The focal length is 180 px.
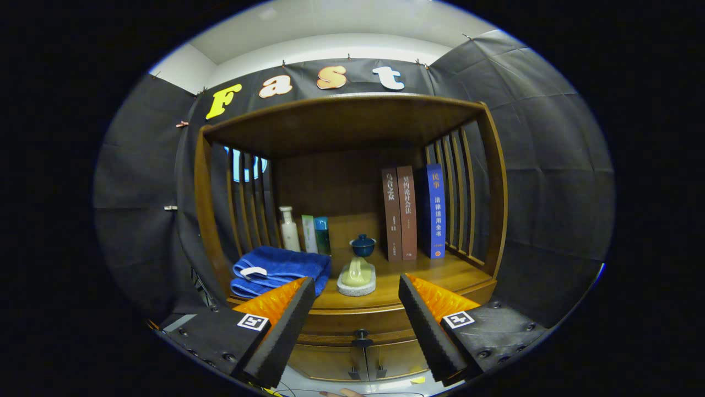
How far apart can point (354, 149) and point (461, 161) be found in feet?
1.106

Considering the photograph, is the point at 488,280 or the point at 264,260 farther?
the point at 264,260

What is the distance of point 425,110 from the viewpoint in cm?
26.4

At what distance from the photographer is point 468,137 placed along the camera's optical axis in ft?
2.684

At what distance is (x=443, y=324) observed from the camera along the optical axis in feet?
0.197

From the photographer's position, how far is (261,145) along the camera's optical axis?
1.282ft

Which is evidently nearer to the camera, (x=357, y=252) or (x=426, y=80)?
(x=357, y=252)

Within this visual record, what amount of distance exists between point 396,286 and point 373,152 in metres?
0.470

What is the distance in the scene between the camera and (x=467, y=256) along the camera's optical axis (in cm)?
35.7

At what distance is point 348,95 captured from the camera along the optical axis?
0.730 ft

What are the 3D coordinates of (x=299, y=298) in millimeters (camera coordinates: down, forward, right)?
(69, 100, -37)

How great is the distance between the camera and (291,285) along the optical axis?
4.65 inches

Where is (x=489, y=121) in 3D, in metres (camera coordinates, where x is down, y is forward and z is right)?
(-0.181, 0.229, 0.248)

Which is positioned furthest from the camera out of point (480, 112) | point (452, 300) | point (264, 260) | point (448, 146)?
point (448, 146)

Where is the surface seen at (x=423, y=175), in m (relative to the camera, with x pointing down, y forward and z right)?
(-0.091, 0.434, 0.171)

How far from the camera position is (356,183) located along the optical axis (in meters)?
0.588

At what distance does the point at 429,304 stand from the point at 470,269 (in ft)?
1.044

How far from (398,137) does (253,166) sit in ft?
1.364

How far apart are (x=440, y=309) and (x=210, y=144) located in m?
0.433

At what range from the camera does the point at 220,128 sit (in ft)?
0.739

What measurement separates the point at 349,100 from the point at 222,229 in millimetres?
1101

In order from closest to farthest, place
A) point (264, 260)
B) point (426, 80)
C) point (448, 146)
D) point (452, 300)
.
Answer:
point (452, 300) → point (264, 260) → point (448, 146) → point (426, 80)
